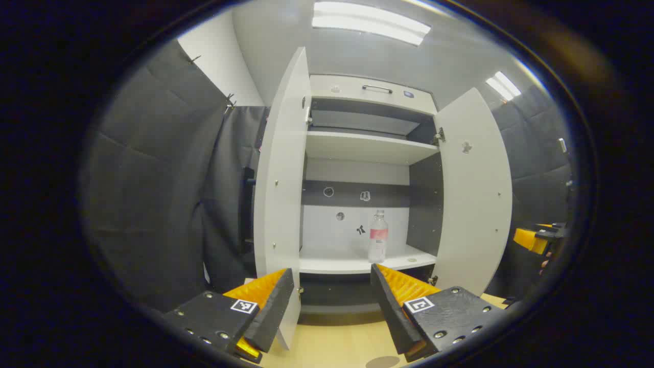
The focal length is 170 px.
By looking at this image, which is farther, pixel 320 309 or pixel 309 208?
pixel 309 208

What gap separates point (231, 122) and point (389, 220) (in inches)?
51.11

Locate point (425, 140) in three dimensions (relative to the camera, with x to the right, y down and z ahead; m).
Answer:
(0.417, -0.220, 0.578)

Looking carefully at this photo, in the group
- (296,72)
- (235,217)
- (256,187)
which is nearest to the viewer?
(256,187)

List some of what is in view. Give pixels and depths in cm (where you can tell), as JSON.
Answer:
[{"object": "clear bottle", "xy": [378, 236]}, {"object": "open white cabinet", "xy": [366, 146], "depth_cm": 56.1}, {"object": "dark round coaster", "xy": [382, 361]}]

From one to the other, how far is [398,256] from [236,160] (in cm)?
108.9

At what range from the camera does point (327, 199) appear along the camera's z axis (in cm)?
71.9

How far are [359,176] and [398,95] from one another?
44.3 cm

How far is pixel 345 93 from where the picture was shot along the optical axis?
50.3 cm

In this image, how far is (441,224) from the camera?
45.8cm

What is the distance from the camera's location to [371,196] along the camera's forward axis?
2.374 ft

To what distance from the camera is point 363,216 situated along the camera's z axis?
71.5 cm

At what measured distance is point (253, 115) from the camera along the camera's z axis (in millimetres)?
1077

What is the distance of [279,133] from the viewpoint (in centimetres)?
20.7

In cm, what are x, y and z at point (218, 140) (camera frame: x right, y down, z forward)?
(-77.4, -37.0, 93.6)

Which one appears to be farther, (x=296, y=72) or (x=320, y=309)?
(x=320, y=309)

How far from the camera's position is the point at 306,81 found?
1.148 feet

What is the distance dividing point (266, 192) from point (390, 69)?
2437 mm
